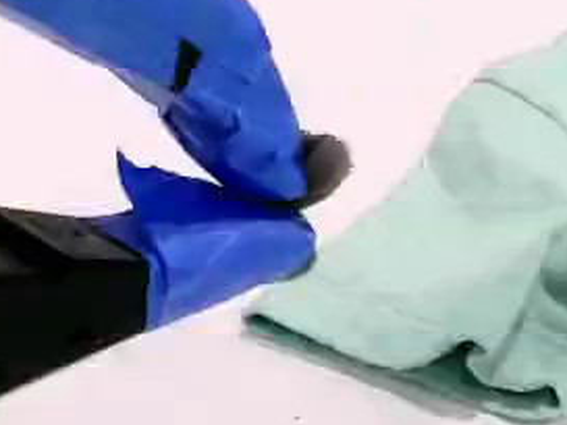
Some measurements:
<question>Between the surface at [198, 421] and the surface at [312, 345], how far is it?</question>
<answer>approximately 30 millimetres</answer>
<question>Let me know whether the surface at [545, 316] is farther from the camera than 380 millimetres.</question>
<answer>no</answer>
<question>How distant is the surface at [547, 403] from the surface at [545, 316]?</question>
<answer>approximately 22 millimetres</answer>
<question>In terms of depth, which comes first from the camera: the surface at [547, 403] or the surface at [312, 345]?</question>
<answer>the surface at [547, 403]</answer>
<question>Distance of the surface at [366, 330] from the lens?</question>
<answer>approximately 186 millimetres</answer>
